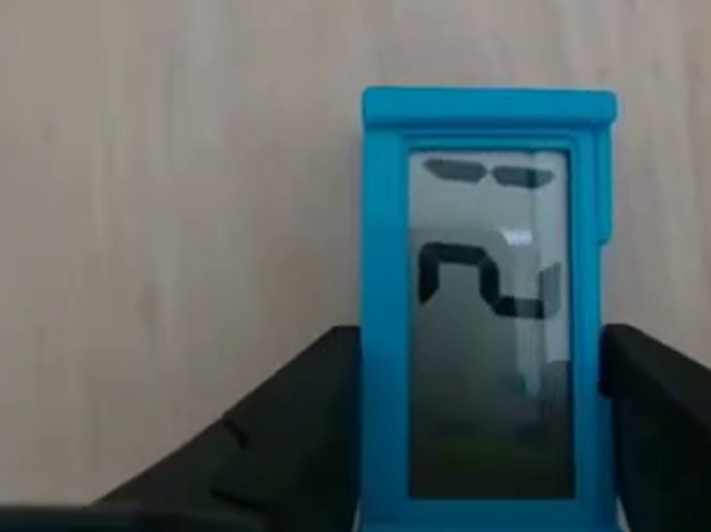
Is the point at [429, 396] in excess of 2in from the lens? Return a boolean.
true
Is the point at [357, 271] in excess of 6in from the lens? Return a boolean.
false
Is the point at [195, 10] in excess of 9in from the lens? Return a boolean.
false
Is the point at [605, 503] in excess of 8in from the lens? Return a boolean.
false
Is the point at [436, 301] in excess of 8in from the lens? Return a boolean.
false
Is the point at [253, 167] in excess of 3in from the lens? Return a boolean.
true
